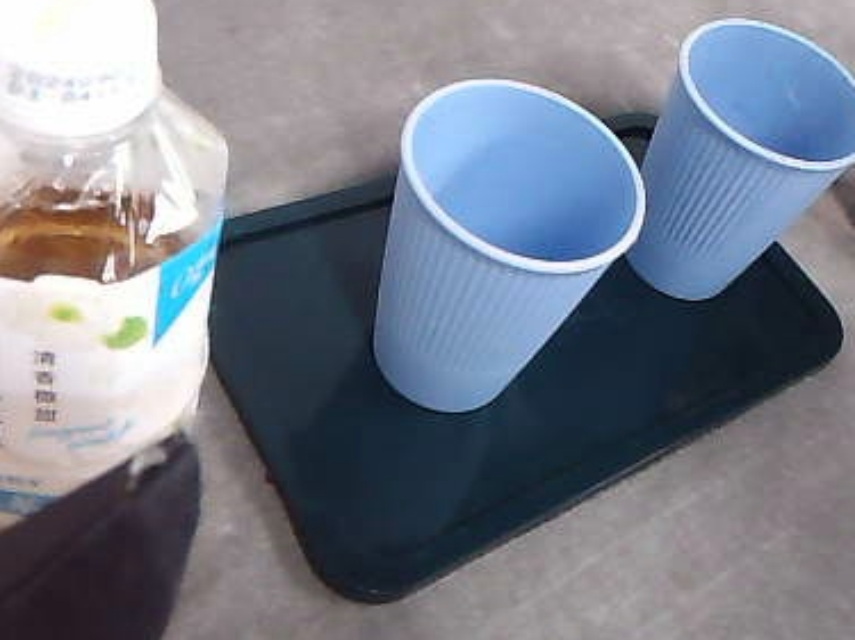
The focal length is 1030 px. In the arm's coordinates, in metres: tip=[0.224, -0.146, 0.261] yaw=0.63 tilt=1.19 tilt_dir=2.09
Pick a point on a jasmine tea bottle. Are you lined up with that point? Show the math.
Jasmine tea bottle: pixel (55, 253)
Going straight down, the gripper lands: below the picture
Gap right in the picture ≈ -0.083 m
Gap up in the picture ≈ 0.066 m
Picture right, in the arm's axes = (cos(yaw), sin(yaw)) = (cos(0.63), sin(0.63)) = (0.808, 0.589)
Picture up, in the arm's axes = (-sin(yaw), cos(yaw)) = (-0.589, 0.808)
Move = gap right · picture right + gap up · picture up = -0.083 · (0.808, 0.589) + 0.066 · (-0.589, 0.808) = (-0.106, 0.004) m
Goal = tip + move = (0.224, -0.146) + (-0.106, 0.004) = (0.118, -0.142) m
Length of the move = √((-0.106)² + 0.004²) = 0.106 m
Lined up (within 0.02 m)? 0.106 ≥ 0.02, so no
